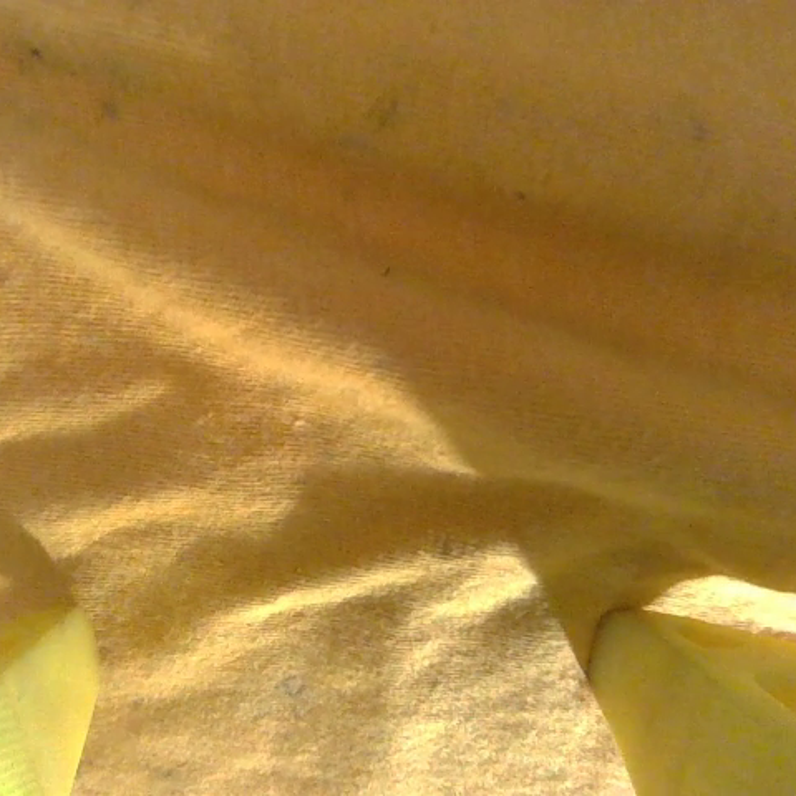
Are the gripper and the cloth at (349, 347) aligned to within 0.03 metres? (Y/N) N
